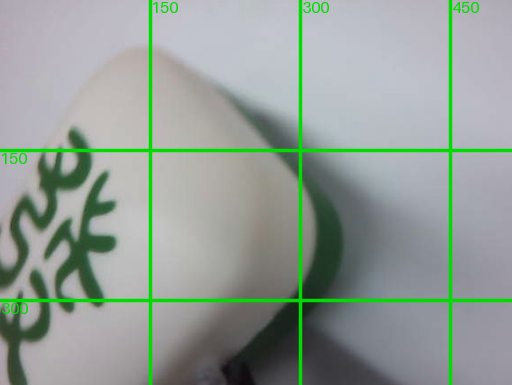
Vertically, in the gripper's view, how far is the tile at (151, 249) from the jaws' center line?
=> 2.9 centimeters up
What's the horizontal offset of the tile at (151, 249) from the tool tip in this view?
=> 1.8 centimeters left
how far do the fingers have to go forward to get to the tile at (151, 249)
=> 0.9 centimeters
